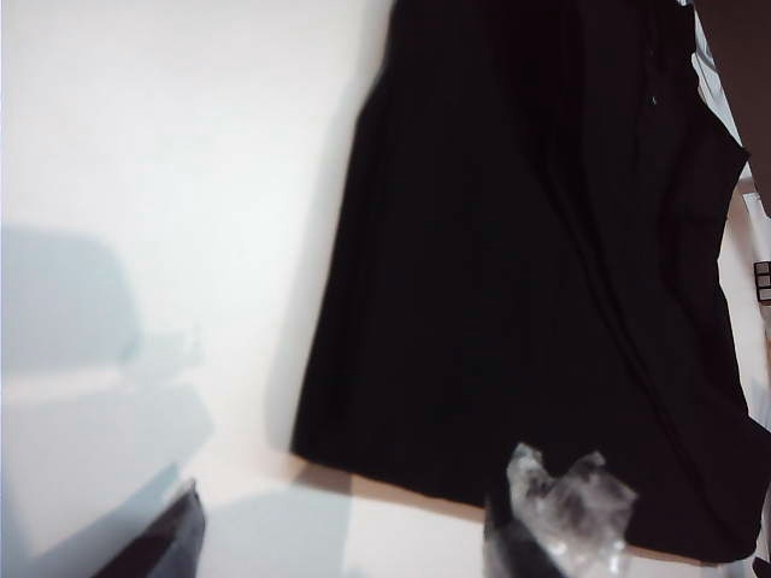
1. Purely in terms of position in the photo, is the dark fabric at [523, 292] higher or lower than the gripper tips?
Higher.
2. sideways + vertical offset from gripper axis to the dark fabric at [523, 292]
Right by 6.2 cm; down by 3.4 cm.
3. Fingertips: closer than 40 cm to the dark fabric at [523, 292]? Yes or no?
Yes.
